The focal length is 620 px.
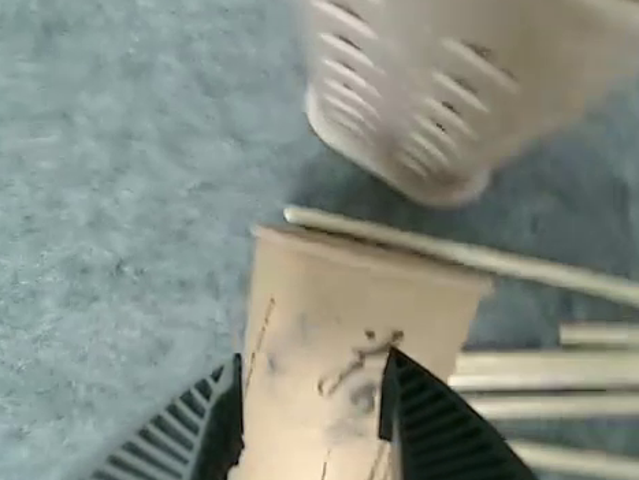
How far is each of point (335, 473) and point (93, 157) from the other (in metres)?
0.149

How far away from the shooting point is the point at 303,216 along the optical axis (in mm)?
220

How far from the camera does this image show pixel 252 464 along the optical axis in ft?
0.557

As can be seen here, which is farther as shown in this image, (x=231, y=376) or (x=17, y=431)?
(x=17, y=431)

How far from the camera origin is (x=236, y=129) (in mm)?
234

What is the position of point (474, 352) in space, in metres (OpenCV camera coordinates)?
(0.052, 0.038, 0.214)

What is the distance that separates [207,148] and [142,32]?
5.2 centimetres

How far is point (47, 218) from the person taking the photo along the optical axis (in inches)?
9.22

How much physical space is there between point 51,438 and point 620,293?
0.206 meters

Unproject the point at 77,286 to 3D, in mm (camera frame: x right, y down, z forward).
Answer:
(-91, 18, 230)

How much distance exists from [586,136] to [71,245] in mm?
188

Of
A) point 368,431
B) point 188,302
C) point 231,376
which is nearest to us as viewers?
point 231,376

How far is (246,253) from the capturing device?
22.6 cm

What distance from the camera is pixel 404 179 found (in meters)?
0.217

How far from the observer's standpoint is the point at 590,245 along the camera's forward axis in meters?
0.214

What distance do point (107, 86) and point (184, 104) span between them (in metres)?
0.031

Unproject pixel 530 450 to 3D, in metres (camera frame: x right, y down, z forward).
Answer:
(0.072, 0.072, 0.215)

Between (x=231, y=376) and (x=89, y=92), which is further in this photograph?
(x=89, y=92)

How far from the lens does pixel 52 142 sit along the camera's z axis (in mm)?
237

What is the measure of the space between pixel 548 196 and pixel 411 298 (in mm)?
80

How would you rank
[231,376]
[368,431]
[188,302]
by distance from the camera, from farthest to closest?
[188,302], [368,431], [231,376]

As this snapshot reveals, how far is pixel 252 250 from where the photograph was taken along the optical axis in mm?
226

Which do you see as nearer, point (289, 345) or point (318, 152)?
point (289, 345)
